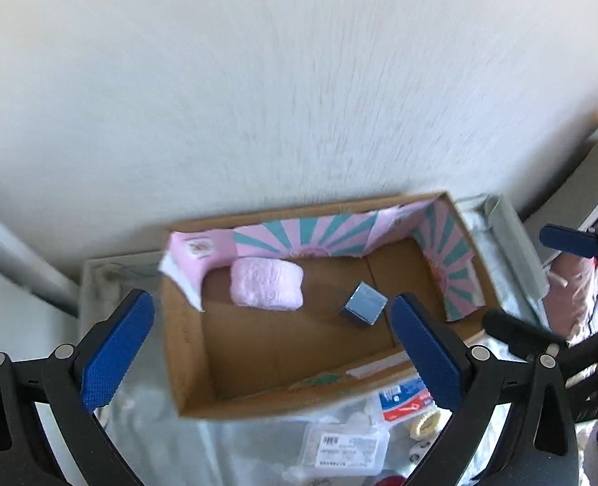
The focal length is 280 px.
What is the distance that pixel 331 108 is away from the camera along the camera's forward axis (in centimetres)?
16.5

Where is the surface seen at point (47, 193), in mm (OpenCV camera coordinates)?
(-167, -29, 129)

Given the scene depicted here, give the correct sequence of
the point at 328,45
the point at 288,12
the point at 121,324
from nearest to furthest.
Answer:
the point at 121,324 < the point at 288,12 < the point at 328,45

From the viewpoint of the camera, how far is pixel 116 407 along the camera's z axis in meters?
0.222

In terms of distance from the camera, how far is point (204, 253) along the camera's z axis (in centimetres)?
25.2

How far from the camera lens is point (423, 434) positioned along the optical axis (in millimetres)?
241

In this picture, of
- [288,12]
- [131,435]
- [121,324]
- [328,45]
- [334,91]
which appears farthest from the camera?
[131,435]

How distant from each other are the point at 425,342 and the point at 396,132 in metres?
0.174

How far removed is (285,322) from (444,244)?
7.66 inches

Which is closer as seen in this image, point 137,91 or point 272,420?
point 137,91

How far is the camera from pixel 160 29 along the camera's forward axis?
0.086 meters

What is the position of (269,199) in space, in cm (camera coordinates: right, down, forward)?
(-2.3, -3.5, 22.6)

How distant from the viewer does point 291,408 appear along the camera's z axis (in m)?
0.176

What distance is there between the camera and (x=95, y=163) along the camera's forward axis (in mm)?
131

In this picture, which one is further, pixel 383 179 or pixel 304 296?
pixel 304 296

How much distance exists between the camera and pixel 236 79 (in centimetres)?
12.6

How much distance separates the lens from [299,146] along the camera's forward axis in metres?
0.185

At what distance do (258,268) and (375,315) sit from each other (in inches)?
5.15

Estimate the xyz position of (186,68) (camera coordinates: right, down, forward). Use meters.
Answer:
(-0.053, -0.084, 0.109)

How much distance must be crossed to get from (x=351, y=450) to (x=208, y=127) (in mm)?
309

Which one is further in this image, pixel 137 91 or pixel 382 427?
pixel 382 427

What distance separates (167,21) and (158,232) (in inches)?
6.50

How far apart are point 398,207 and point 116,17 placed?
0.275 m
